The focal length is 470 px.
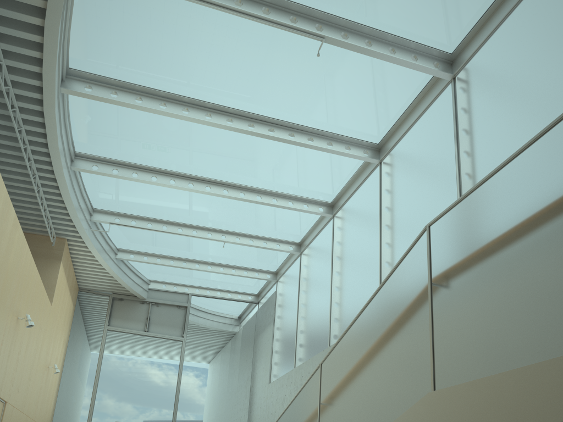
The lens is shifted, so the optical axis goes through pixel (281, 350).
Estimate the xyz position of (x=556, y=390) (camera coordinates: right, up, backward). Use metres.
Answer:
(1.02, -0.15, -1.74)

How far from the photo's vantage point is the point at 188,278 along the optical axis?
1232 cm

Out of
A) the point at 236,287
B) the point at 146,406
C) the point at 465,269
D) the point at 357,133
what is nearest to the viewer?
the point at 465,269

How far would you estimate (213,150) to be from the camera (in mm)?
7242

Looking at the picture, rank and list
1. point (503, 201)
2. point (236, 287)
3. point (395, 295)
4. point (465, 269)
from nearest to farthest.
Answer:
point (503, 201)
point (465, 269)
point (395, 295)
point (236, 287)

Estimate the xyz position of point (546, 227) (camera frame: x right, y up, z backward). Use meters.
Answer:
(1.09, 0.51, -1.92)

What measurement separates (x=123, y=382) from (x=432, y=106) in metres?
9.10

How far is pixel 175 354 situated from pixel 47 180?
19.0 ft

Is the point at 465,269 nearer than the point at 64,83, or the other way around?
the point at 465,269

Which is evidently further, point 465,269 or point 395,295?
point 395,295

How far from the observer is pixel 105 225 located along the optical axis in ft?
31.5

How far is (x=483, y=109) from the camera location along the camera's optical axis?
16.2 ft

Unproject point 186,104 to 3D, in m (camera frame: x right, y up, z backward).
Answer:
(-1.28, 3.30, -6.26)

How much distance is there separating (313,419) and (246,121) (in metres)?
4.62

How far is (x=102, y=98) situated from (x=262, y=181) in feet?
9.46

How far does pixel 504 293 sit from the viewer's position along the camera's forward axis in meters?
2.09

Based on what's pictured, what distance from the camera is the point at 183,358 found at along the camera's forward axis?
485 inches

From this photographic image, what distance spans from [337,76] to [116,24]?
8.56ft

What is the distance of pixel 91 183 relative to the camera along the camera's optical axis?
8148mm

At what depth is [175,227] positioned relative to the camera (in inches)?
373

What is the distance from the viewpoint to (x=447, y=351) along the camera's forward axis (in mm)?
2413

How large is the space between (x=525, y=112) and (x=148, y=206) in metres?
6.62

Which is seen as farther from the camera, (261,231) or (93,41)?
(261,231)
